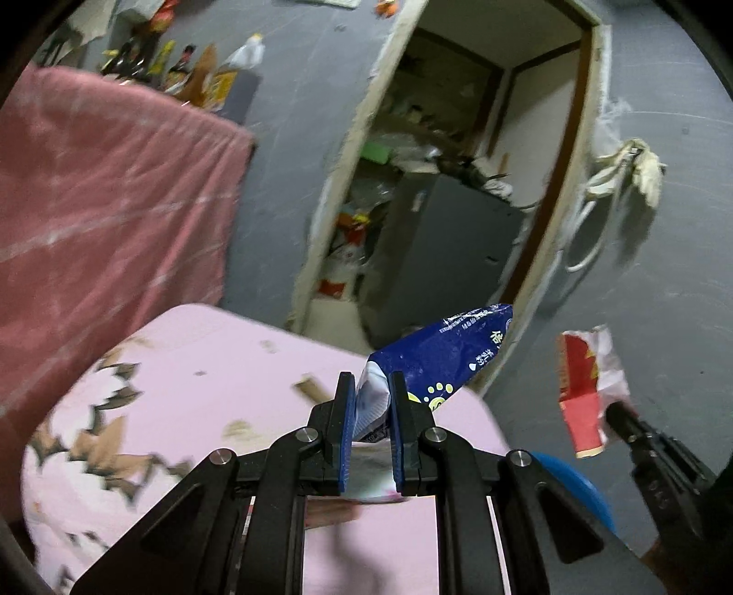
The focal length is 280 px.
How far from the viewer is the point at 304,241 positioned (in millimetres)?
706

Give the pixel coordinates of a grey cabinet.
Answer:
(440, 247)

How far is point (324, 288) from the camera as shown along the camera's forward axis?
5.581 ft

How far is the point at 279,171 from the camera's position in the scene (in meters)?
0.614

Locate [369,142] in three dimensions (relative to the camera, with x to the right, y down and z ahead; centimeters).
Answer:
(0.3, -108.0, 159.0)

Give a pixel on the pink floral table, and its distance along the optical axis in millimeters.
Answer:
(229, 366), 261 millimeters

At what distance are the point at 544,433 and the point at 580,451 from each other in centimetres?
81.5

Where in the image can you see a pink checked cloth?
[101,220]

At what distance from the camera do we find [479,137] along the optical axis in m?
1.645

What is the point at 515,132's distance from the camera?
1.317 metres

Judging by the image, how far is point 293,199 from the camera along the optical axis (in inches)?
25.67

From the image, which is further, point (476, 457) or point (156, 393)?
point (156, 393)

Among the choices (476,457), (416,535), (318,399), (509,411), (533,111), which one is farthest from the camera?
(533,111)

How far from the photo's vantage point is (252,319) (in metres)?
0.781

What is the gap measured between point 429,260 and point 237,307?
78.1cm

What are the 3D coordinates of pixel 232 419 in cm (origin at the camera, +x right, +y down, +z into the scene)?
(-11.6, 9.4, 20.7)

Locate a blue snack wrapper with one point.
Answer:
[445, 353]

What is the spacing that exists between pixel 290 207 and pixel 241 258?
194mm

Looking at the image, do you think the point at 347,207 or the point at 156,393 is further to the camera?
the point at 347,207

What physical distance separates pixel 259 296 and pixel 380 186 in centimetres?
134.2

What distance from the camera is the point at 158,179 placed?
0.242 metres
